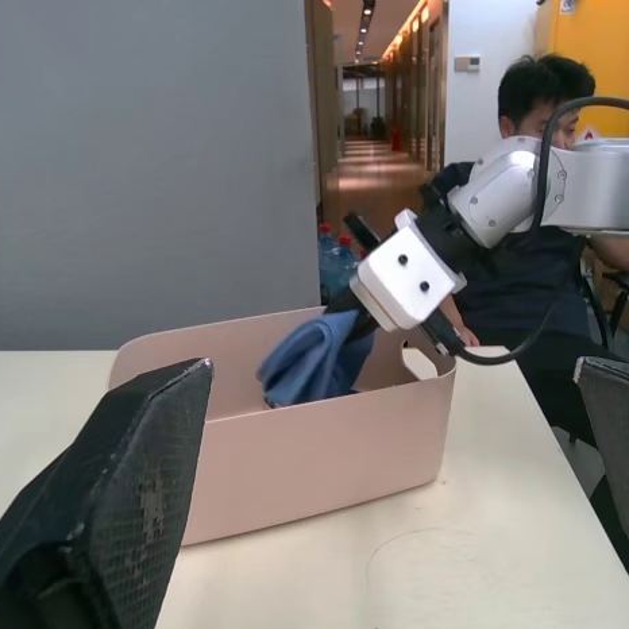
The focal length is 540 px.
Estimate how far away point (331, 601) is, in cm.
30.3
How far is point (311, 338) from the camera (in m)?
0.353
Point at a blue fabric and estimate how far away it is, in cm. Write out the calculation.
Position in the image: (313, 367)
Endpoints: (259, 370), (372, 347)
Size in pixels = √((372 - 259)² + (370 - 347)²) = 115 px
Actual size ≈ 8.3 cm
Depth = focal length · actual size / size in pixels = 540 · 8.3 / 115 = 39.0 cm
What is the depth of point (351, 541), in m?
0.344
